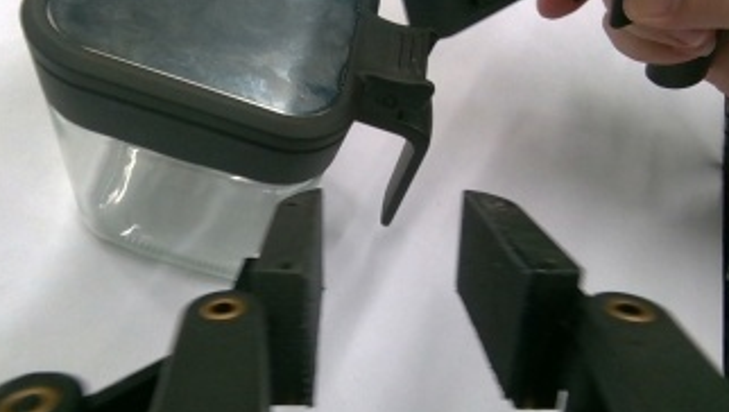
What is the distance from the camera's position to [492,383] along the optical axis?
18.5 cm

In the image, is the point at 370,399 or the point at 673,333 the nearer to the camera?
the point at 673,333

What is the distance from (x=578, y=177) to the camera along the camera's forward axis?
0.265m

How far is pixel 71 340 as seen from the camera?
0.474 feet

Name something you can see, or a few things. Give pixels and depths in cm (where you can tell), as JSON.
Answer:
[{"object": "dark lid", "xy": [204, 21], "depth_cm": 11.4}, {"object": "dark handle", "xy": [406, 123]}]

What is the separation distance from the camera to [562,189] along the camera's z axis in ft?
0.839

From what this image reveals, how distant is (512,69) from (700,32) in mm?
112

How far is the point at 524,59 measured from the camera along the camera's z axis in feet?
0.995

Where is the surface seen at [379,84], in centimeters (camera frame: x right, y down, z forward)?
(0.4, -3.1, 12.7)

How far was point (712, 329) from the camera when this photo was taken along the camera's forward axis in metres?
0.241

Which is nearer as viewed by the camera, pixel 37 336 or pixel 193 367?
pixel 193 367

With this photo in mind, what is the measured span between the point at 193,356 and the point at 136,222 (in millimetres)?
119

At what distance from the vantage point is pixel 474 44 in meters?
0.295

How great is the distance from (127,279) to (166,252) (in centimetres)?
1.5

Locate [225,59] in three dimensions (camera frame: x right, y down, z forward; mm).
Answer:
(-31, -33, 110)

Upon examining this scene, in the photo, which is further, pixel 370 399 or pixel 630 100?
pixel 630 100

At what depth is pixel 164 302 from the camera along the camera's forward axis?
0.524 feet

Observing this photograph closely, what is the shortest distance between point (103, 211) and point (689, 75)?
24.3 centimetres
